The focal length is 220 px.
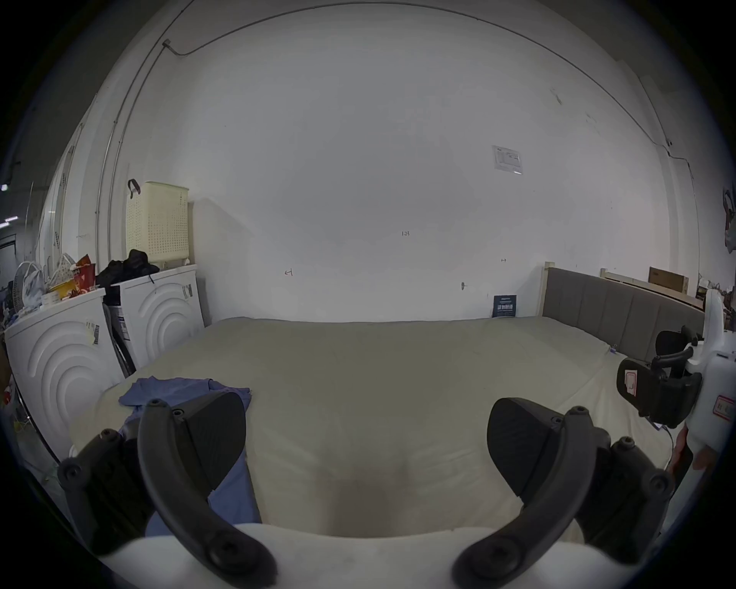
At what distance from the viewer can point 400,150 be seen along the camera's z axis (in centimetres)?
99.4

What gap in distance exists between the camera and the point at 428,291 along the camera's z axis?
3.826ft

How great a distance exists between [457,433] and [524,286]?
1161 mm

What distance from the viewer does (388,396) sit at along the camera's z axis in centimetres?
53.8

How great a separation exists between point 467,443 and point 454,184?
3.847 feet

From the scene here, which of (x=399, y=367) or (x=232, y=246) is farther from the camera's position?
(x=232, y=246)

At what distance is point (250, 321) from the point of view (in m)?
1.113

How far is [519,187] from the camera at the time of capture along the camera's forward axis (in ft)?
3.334

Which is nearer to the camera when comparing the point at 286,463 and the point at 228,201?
the point at 286,463

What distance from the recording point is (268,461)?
0.313 m

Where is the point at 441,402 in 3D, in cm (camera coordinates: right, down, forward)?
(18.8, 27.7, 49.8)

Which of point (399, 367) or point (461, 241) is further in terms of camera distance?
point (461, 241)

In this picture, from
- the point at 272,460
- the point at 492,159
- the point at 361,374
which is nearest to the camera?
the point at 272,460

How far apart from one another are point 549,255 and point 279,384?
1647 mm

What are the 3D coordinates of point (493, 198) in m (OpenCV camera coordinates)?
(0.726, -0.563, 1.042)

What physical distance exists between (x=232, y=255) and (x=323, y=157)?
77.4 cm

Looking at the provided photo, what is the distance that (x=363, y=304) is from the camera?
1.183 meters

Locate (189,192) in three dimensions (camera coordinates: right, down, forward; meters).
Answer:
(-1.203, -0.692, 1.020)

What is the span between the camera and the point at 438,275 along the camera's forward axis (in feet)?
3.763

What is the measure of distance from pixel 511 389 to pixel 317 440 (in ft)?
1.757

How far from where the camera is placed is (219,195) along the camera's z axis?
1.039 meters

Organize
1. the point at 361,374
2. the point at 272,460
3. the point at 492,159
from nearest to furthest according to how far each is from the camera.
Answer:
1. the point at 272,460
2. the point at 361,374
3. the point at 492,159

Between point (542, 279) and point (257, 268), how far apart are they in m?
1.758
